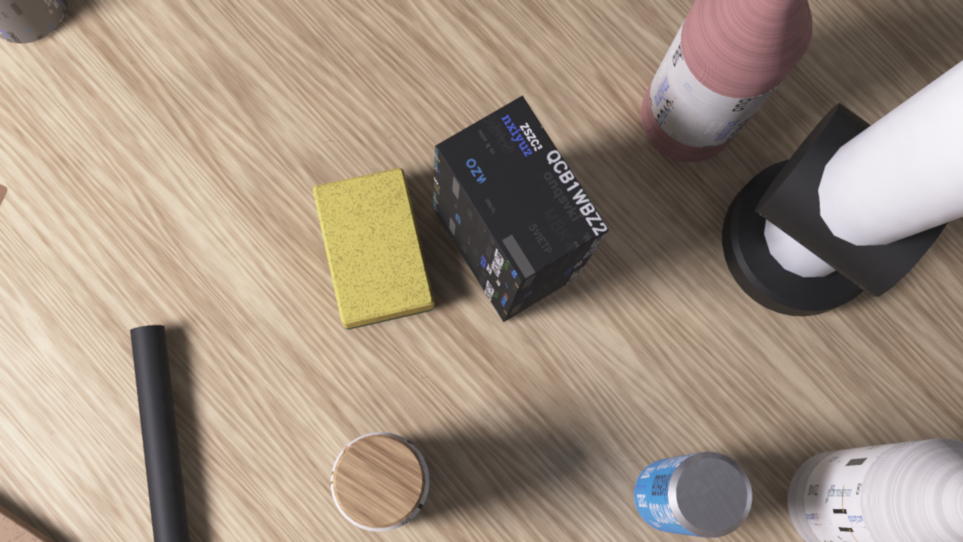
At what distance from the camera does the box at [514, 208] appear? About 73.7 cm
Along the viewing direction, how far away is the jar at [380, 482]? About 74.3 cm
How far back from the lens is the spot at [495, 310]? About 89.6 cm
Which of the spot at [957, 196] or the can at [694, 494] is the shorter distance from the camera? The spot at [957, 196]
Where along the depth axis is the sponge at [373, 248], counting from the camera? About 86.7 cm
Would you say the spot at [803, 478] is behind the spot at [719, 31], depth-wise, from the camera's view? Yes
